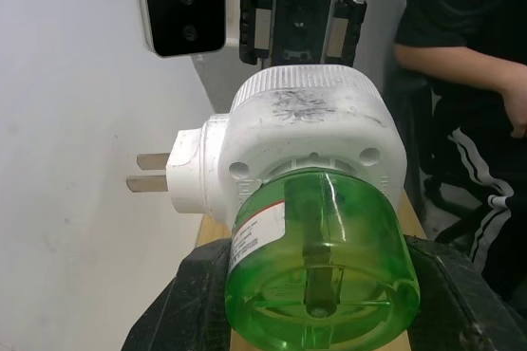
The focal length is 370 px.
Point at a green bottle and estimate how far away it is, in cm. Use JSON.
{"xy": [321, 286], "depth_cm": 7.5}
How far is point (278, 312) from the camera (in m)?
0.080
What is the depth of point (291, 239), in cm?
7.3
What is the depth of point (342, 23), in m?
0.158
